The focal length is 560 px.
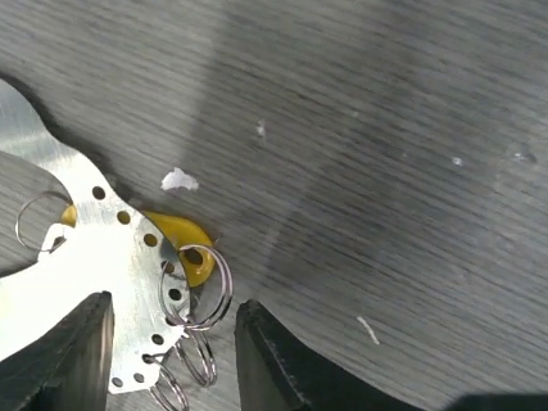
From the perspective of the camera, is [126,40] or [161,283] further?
[161,283]

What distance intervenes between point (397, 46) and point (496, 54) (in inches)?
0.76

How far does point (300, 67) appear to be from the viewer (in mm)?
131

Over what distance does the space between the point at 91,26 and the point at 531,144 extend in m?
0.105

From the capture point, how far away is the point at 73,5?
136mm

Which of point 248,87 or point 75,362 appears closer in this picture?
point 75,362

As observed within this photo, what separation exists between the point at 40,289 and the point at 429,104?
0.128 m

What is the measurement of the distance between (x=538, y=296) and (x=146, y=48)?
0.111 metres

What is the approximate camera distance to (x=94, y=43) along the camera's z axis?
139mm

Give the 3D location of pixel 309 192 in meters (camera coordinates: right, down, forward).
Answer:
(0.008, -0.003, 0.143)

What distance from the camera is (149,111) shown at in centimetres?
14.3

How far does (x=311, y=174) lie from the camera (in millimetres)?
141

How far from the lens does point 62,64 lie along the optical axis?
14.3 cm

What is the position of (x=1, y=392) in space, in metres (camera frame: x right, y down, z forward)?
(-0.040, 0.028, 0.076)

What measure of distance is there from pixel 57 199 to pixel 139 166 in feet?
0.103

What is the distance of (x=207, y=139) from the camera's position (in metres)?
0.143

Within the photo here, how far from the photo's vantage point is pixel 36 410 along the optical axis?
0.228ft

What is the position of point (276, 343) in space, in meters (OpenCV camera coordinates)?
(0.000, 0.026, 0.106)

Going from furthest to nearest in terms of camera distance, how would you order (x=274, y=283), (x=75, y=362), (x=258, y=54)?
(x=274, y=283), (x=258, y=54), (x=75, y=362)

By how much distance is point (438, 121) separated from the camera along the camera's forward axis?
130 mm

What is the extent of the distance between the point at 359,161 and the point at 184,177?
0.046 meters

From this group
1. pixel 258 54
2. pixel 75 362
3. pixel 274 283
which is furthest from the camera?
pixel 274 283
